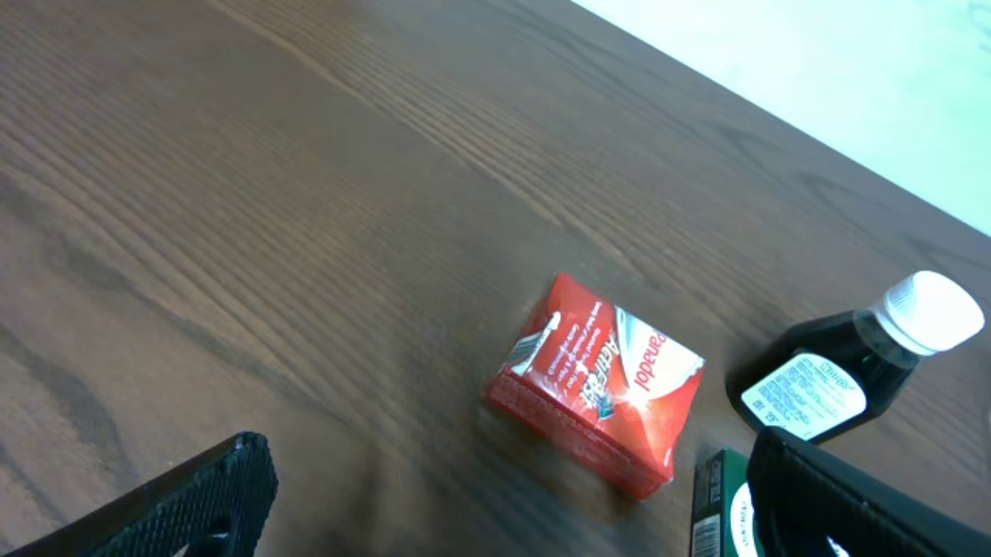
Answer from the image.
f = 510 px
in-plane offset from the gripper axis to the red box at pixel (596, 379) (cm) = 4 right, then 6 down
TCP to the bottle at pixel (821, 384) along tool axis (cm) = 12
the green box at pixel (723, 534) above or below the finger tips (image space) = below
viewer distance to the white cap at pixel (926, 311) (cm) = 19
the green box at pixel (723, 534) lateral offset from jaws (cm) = 9 right
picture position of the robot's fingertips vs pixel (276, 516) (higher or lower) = higher
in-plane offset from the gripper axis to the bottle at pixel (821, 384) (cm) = 15 right, then 7 down
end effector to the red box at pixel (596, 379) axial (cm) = 11
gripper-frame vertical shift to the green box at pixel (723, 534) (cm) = 11 down
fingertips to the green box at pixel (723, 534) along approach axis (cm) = 7
